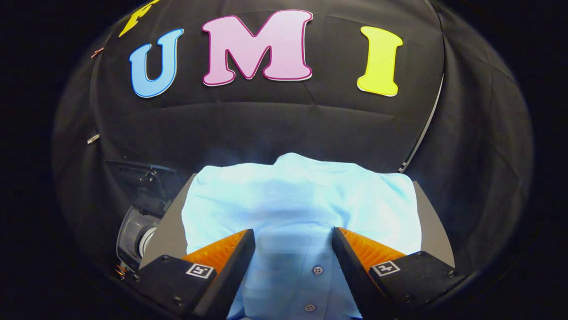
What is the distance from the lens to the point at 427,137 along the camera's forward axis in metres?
0.52

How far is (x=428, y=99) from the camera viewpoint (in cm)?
42.2

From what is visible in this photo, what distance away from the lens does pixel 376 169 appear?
664 mm

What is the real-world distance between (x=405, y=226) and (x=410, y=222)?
0.01 metres

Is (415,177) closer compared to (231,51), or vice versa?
(231,51)

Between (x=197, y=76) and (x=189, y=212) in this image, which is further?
(x=197, y=76)

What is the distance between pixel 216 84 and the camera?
45.9 centimetres

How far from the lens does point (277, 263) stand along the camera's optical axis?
130 mm

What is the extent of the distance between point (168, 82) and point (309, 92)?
51.4 centimetres

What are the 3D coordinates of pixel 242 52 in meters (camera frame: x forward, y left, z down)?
(0.394, 0.134, -0.371)

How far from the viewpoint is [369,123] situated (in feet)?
1.69

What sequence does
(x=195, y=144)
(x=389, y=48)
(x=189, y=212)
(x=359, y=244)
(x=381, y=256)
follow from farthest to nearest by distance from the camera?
(x=195, y=144) → (x=389, y=48) → (x=189, y=212) → (x=359, y=244) → (x=381, y=256)

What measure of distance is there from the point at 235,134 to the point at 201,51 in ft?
1.22

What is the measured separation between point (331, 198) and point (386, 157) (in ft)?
1.89

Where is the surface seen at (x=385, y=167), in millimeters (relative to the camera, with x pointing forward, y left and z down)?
(658, -462, 39)

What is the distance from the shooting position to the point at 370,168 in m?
0.66

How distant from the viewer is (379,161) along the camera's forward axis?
2.071 ft

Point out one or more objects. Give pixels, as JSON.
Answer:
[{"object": "dark grey appliance", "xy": [136, 223]}, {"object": "light blue shirt", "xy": [296, 203]}]
